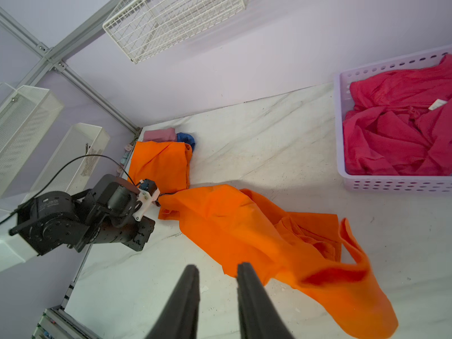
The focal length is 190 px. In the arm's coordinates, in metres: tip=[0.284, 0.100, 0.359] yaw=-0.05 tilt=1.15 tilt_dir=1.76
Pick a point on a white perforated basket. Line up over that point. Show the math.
White perforated basket: pixel (430, 187)
Where the gripper would land: (305, 302)
Gap right in the image ≈ 0.230 m
Gap up in the image ≈ 0.142 m
Image right, in the arm's axes = (cos(yaw), sin(yaw)) = (cos(-0.05), sin(-0.05)) = (0.999, -0.050)
Image up, in the arm's axes = (-sin(yaw), cos(yaw)) = (0.050, 0.999)
Move = gap right × image right + gap up × image up = 0.230 × (0.999, -0.050) + 0.142 × (0.050, 0.999) = (0.237, 0.130) m
Goal = tip + move = (0.284, 0.100) + (0.237, 0.130) = (0.521, 0.230) m
Length of the move = √(0.237² + 0.130²) = 0.270 m
Already lined up (within 0.02 m)? 0.270 ≥ 0.02, so no
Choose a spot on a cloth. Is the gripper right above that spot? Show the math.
Cloth: pixel (403, 139)
Where the gripper would land: (305, 302)
Gap right in the image ≈ 0.238 m
Gap up in the image ≈ 0.236 m
Image right, in the arm's axes = (cos(yaw), sin(yaw)) = (cos(-0.05), sin(-0.05)) = (0.999, -0.050)
Image up, in the arm's axes = (-sin(yaw), cos(yaw)) = (0.050, 0.999)
Move = gap right × image right + gap up × image up = 0.238 × (0.999, -0.050) + 0.236 × (0.050, 0.999) = (0.250, 0.224) m
Goal = tip + move = (0.284, 0.100) + (0.250, 0.224) = (0.534, 0.324) m
Length of the move = √(0.250² + 0.224²) = 0.336 m
Lined up (within 0.02 m)? 0.336 ≥ 0.02, so no
